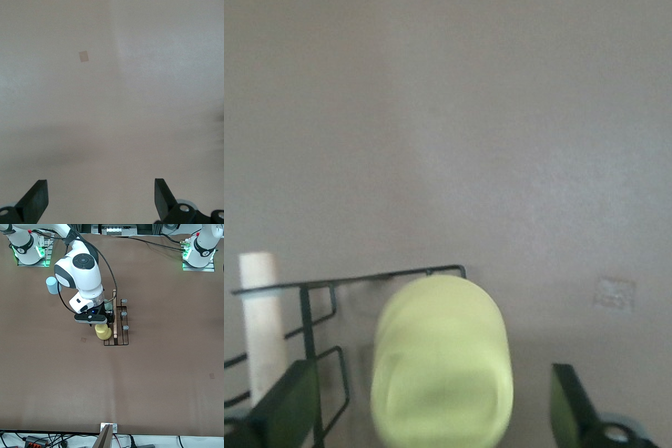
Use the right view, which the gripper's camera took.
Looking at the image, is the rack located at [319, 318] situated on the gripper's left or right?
left
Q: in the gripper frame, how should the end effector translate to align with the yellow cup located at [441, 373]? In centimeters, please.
right: 0.2 / up: 0.0
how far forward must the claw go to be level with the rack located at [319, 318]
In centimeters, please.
17.9
